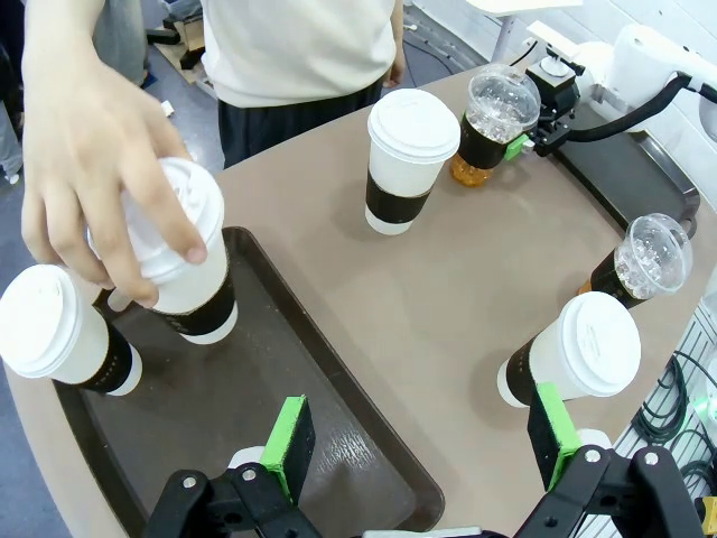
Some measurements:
* **distance camera to the spot at column 506, row 191 (cm):** 55
* **the spot at column 500, row 285 depth from viewpoint (cm):** 49
* **the spot at column 11, row 356 depth estimate (cm):** 22
